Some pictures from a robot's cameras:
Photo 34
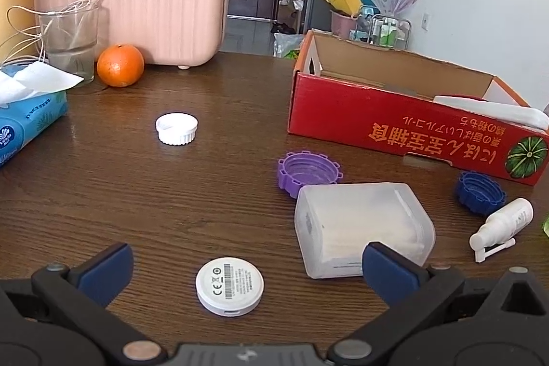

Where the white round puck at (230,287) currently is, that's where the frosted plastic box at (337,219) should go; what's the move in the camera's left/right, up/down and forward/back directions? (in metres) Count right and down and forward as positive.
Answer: (-0.066, 0.037, -0.016)
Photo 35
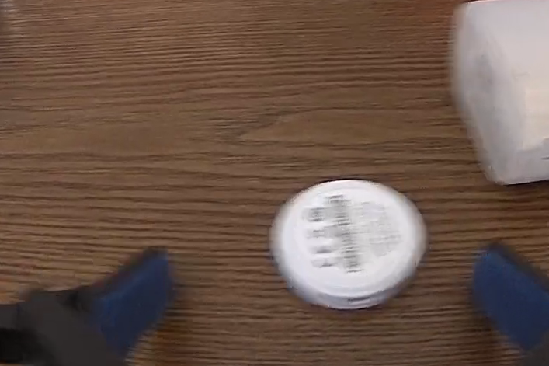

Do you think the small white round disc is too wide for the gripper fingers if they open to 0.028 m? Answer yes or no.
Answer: yes
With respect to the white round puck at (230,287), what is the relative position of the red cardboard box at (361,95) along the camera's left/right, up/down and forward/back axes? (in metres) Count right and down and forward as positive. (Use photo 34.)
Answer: (0.122, -0.137, 0.137)
